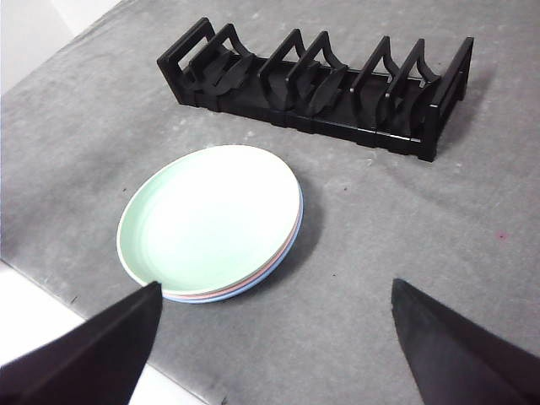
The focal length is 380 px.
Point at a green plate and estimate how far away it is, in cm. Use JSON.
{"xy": [209, 218], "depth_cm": 44.6}
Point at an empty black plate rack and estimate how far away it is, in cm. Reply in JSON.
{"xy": [325, 84], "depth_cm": 51.1}
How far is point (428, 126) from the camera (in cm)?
39.1
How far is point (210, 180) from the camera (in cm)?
47.8
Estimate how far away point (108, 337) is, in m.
0.090
